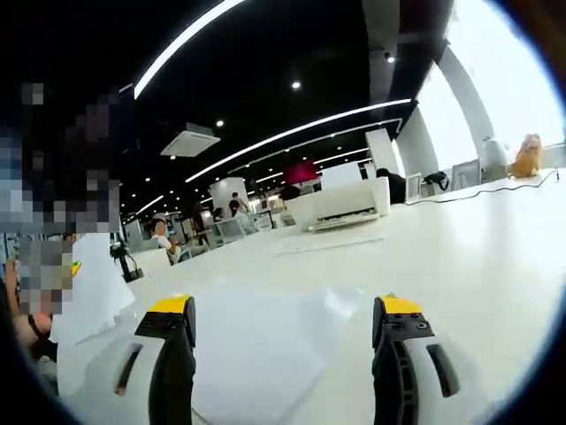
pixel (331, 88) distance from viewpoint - 278 cm.
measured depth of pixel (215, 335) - 16 cm.
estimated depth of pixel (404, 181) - 217 cm.
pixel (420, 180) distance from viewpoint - 208 cm.
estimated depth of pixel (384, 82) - 249 cm.
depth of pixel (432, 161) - 332 cm.
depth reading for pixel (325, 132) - 469 cm.
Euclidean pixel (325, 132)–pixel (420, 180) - 325 cm.
